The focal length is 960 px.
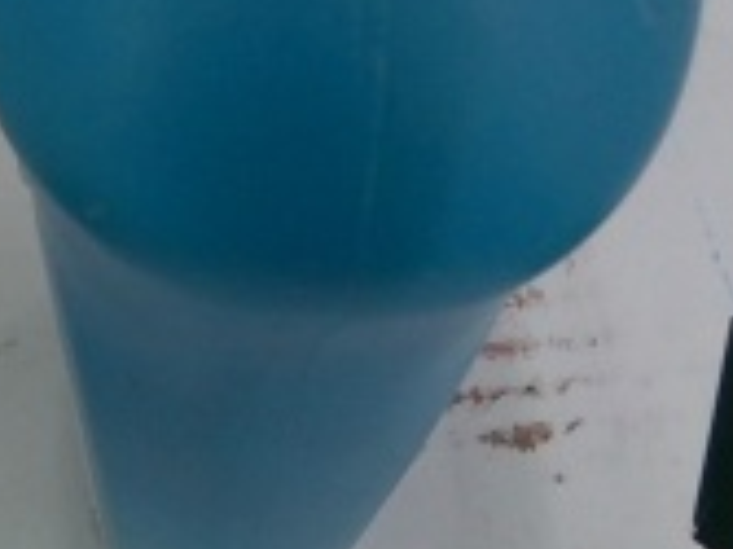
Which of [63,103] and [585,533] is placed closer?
[63,103]

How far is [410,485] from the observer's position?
0.212 meters

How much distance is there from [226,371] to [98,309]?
0.011 meters

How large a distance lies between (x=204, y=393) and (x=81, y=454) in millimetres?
139

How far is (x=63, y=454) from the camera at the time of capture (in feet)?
0.651

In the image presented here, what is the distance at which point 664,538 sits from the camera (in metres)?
0.220

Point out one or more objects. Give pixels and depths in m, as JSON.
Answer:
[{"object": "bottle", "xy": [309, 173], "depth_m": 0.053}]

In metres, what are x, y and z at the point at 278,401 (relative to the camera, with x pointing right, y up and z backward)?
(-0.007, -0.010, -0.074)

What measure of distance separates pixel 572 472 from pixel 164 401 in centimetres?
16.0

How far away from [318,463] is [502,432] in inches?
5.51

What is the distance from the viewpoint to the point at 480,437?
0.726 ft

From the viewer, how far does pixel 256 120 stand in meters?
0.052

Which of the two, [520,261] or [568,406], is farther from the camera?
[568,406]

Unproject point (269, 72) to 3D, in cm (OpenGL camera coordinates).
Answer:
(-0.5, 1.1, -5.1)

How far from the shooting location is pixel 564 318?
24.0cm

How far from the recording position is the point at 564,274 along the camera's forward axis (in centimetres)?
24.6

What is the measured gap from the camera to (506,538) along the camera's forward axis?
0.212 m

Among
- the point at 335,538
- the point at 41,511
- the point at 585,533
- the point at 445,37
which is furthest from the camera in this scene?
the point at 585,533
